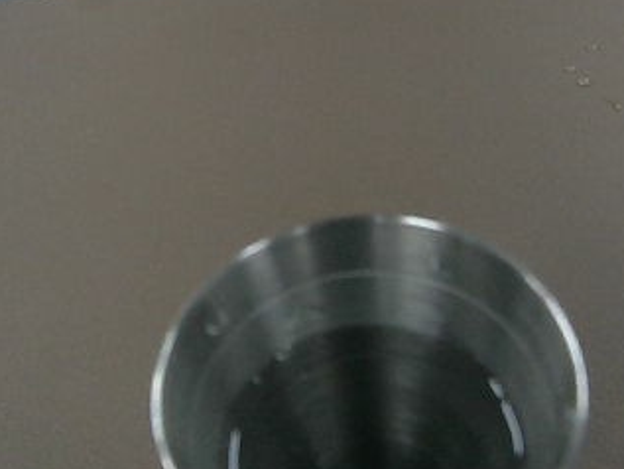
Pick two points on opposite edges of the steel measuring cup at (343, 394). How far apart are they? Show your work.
Physical size ≈ 4.9 cm
Endpoints: (150, 394), (589, 394)
Apparent size = 589 - 150 = 439 px
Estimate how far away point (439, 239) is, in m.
0.117
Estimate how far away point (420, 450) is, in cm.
13.4
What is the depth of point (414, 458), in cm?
13.5
